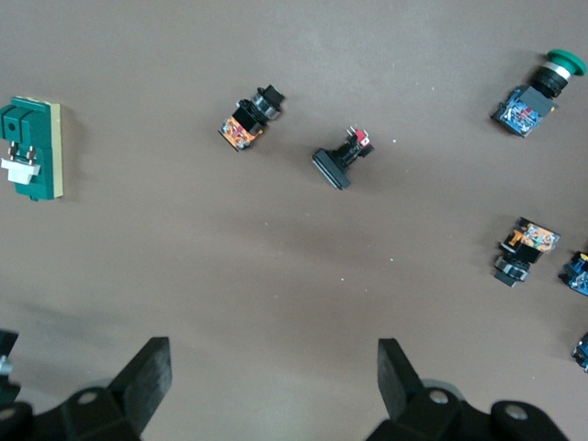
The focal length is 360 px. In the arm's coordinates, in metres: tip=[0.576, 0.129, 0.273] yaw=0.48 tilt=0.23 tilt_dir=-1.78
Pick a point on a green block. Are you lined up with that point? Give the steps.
Green block: pixel (29, 121)
Spot straight below the gripper: (319, 203)
Offset right in the image ~ -0.324 m
Offset up in the image ~ 0.102 m
Image right, in the arm's axes = (cos(yaw), sin(yaw)) = (cos(0.48), sin(0.48)) = (0.887, 0.462)
Image up, in the arm's axes = (-sin(yaw), cos(yaw)) = (-0.462, 0.887)
Move = offset right * image right + offset up * image up = -0.324 * (0.887, 0.462) + 0.102 * (-0.462, 0.887) = (-0.335, -0.059) m
Target = tip + move = (0.576, 0.129) + (-0.335, -0.059) = (0.241, 0.070) m
Distance to move = sqrt((-0.335)**2 + (-0.059)**2) = 0.340 m
Lined up (within 0.02 m)? 0.340 >= 0.02, so no
